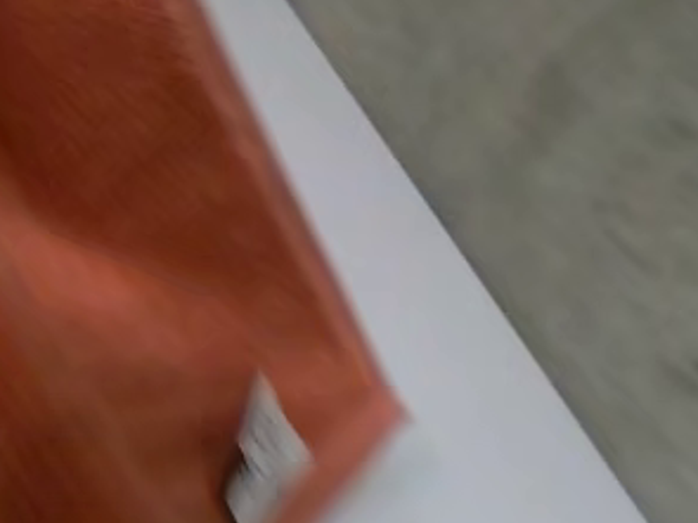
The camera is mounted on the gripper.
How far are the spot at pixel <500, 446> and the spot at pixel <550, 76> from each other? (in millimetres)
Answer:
~240mm
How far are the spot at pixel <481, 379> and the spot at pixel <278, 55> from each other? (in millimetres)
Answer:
~245mm
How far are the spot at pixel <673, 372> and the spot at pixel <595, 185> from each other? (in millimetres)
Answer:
~117mm
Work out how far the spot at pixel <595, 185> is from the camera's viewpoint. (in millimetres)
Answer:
That's 559mm.
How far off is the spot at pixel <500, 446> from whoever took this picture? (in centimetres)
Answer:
Roughly 46.0cm.
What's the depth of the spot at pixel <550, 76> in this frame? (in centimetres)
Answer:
Maybe 57.5cm.
